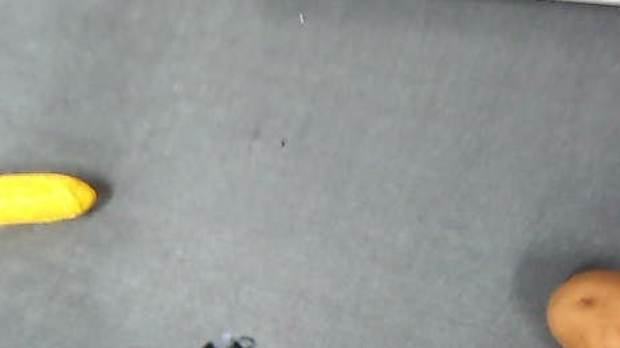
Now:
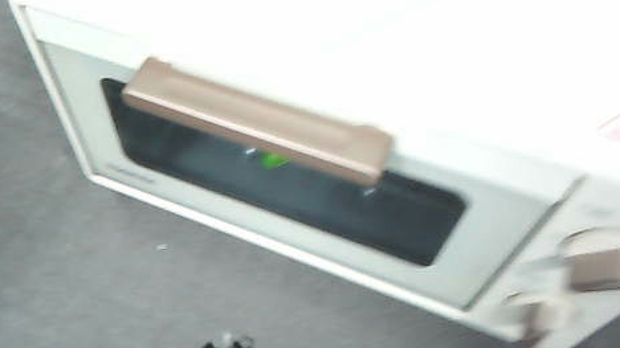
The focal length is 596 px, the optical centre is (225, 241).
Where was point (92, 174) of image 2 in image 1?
out of view
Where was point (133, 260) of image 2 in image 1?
[277, 36]
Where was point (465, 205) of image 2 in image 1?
out of view
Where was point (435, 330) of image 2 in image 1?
[587, 27]
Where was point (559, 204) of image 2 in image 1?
out of view
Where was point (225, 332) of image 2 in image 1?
[375, 76]
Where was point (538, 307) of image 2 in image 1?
out of view
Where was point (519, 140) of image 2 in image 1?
out of view
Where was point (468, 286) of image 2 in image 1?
out of view
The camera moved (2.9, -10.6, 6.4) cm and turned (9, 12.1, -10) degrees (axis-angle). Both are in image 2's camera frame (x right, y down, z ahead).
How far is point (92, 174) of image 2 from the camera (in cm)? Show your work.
In image 1: out of view, so can't triangulate
Estimated depth ~ 45.6 cm
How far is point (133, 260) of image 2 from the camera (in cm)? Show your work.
In image 1: (277, 36)
Lens distortion: small
Without the rotation = (277, 36) rotated by (-9, -12.1, 10) degrees = (177, 137)
Shift in y = 137 - 260 = -123 px
Pixels from centre = 137 - 241 = -104 px
Depth = (focal length * move down - pixels from centre * move ahead) / shift = (596 * (-10.6) - (-104) * 6.4) / (-123) = (-6317.6 - (-665.6)) / (-123) = -5652 / (-123) = 46.0 cm
